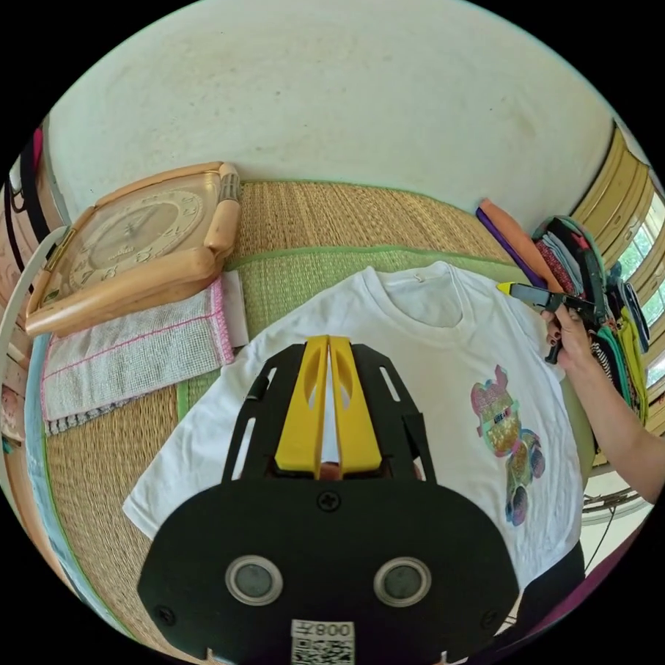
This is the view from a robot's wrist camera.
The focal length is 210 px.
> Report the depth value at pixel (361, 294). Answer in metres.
Estimated at 0.297 meters.
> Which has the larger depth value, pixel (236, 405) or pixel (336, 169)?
The farther one is pixel (336, 169).
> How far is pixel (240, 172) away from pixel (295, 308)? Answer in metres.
Close to 0.432 meters.
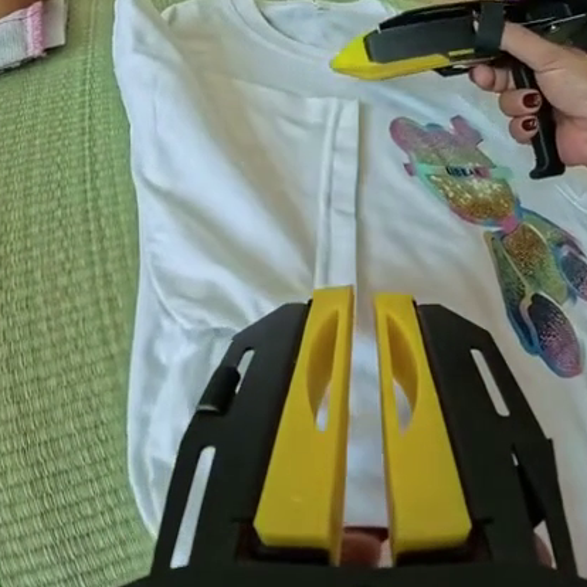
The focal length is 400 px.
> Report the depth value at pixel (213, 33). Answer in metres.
Estimated at 0.361 meters.
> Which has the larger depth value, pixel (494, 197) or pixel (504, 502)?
The farther one is pixel (494, 197).
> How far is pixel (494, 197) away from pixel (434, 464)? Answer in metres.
Close to 0.355 meters.
